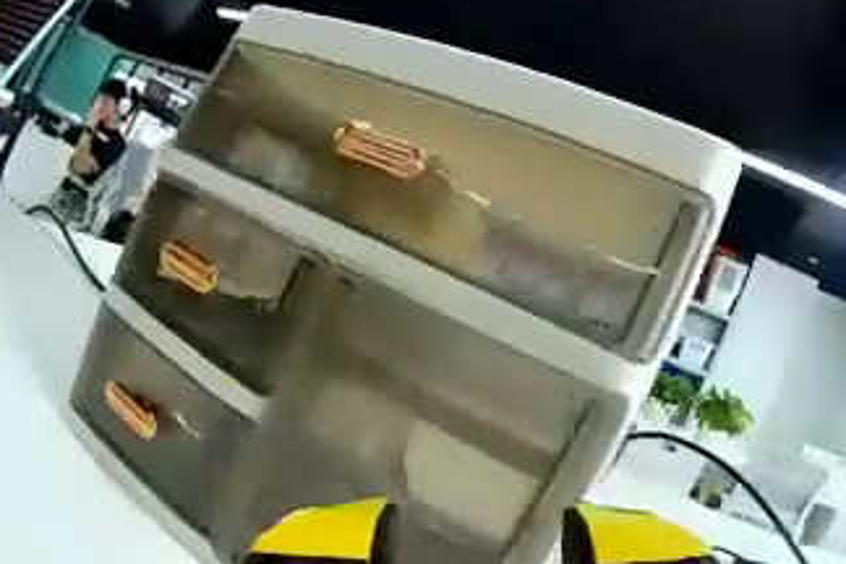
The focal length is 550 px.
**Give me the width of the drawer seen at <567, 231>, please.**
5.4 centimeters

